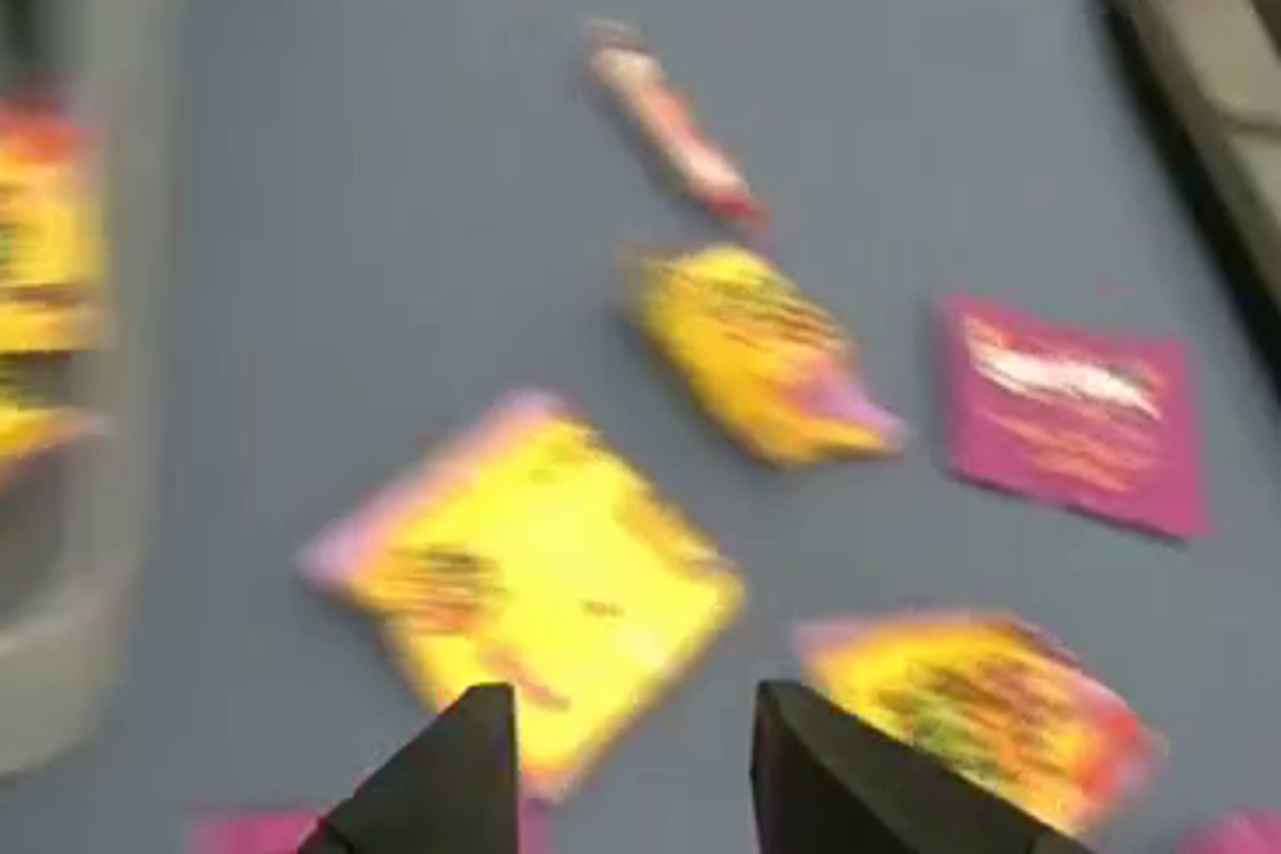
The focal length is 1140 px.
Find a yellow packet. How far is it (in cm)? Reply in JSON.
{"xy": [523, 586], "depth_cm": 26.9}
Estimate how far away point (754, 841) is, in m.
0.265
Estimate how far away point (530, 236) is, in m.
0.336
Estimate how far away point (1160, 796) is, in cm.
30.1
